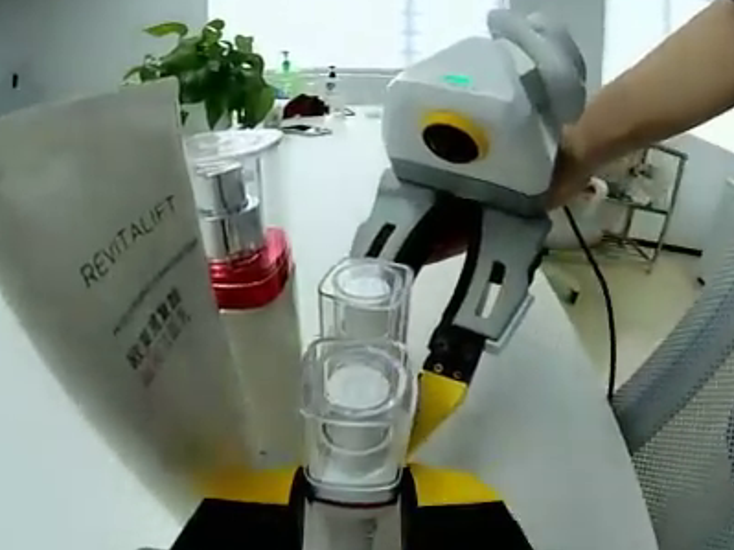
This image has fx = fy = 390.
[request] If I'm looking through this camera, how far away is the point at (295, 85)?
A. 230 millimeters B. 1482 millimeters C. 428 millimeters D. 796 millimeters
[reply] B
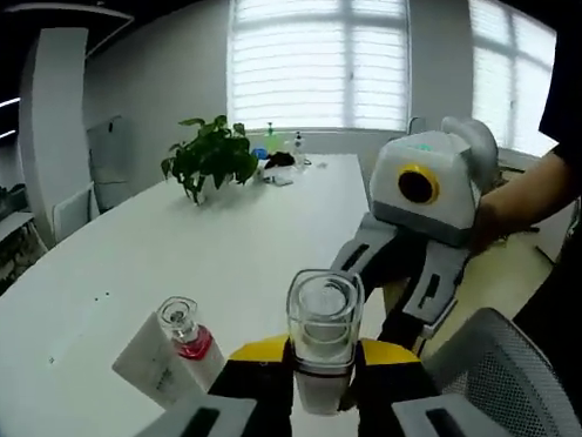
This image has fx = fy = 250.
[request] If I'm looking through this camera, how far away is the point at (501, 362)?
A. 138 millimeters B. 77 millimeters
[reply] A
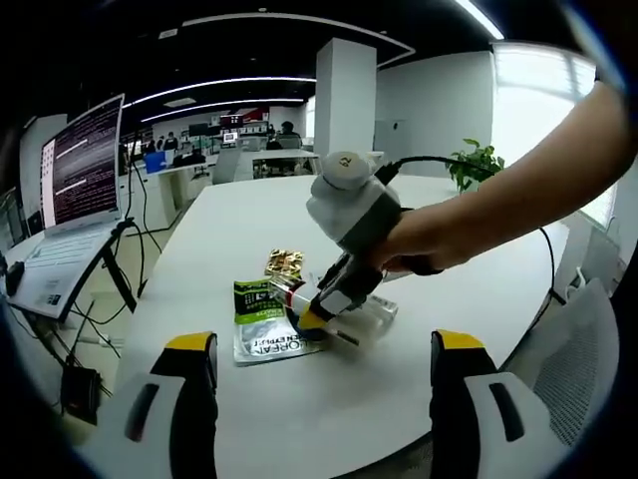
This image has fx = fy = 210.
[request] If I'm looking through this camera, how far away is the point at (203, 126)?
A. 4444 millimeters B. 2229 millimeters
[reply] A
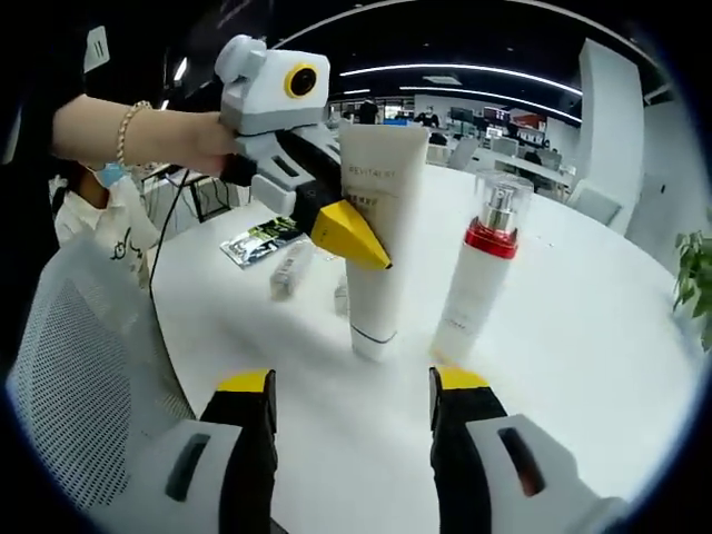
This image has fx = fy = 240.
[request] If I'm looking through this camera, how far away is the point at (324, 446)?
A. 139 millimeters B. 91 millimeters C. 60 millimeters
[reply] A
